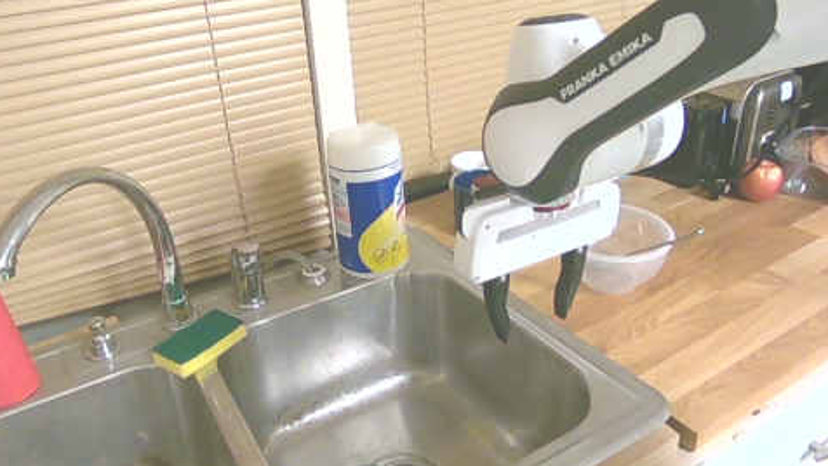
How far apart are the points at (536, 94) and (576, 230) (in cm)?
26.1
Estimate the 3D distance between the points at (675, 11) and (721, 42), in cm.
3.5
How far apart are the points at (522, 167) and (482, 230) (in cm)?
14.7
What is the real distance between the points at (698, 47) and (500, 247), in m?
0.32
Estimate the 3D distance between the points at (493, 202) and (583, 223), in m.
0.12
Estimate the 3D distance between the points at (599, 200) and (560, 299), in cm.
13.0
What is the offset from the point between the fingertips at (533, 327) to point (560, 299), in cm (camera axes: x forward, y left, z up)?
0.9, -3.4, 3.0
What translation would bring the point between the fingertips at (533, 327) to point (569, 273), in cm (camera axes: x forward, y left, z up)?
-1.5, -3.8, 6.4
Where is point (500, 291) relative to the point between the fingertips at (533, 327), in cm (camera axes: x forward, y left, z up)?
-6.2, 4.8, 5.2
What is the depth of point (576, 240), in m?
0.75
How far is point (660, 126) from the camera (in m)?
0.57
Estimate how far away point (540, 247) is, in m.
0.72
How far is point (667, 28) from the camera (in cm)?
43.6
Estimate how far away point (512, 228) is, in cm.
69.8
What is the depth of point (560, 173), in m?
0.53
